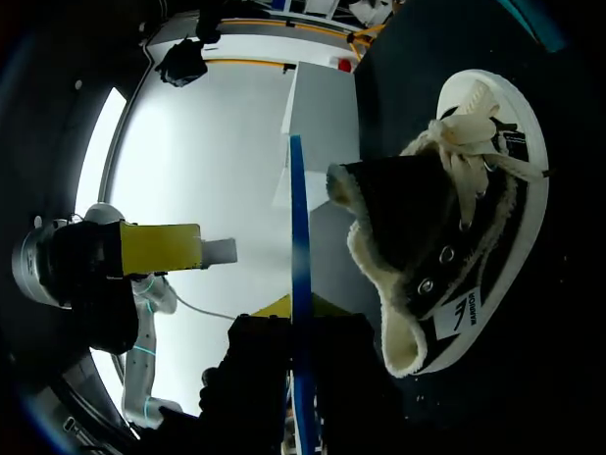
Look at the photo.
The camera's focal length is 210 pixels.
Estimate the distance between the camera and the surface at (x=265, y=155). 1612 mm.
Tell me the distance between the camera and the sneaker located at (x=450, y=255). 83 mm.
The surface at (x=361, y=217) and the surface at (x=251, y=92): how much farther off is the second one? 1485 mm.
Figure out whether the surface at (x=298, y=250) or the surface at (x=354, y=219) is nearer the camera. The surface at (x=298, y=250).
